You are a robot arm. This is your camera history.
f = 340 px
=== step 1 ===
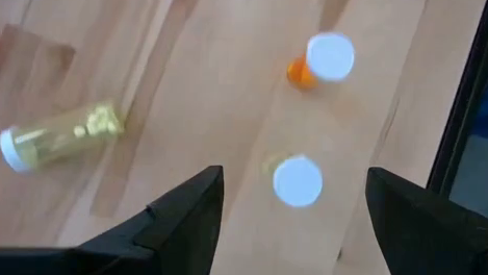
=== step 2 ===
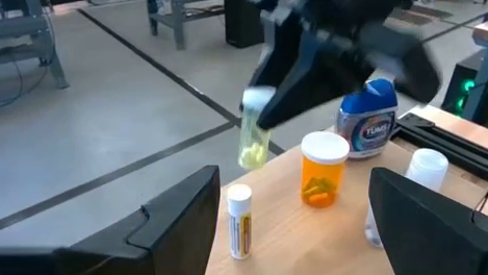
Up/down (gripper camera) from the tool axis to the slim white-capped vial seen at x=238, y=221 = down
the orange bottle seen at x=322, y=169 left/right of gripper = right
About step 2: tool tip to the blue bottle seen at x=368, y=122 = 29 cm
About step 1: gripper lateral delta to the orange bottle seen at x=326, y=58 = right by 2 cm
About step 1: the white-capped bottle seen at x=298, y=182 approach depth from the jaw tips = 6 cm
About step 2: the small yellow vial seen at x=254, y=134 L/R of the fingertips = left
